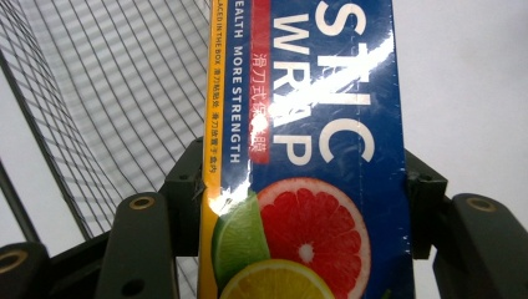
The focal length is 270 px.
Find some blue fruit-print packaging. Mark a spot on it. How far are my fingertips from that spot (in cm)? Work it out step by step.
Where the fingertips would meet: pixel (288, 154), depth ≈ 11.2 cm
Blue fruit-print packaging: pixel (305, 155), depth ≈ 7.5 cm
Forward = object depth - fingertip depth = 7.5 - 11.2 = -3.7 cm
Right of the fingertips ≈ 0.2 cm
Down from the fingertips ≈ 0.0 cm
Distance = √(forward² + right² + down²) = √((-3.7)² + 0.2² + 0.0²) = 3.7 cm
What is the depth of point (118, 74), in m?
0.243
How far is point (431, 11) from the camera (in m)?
0.278
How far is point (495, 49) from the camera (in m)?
0.276
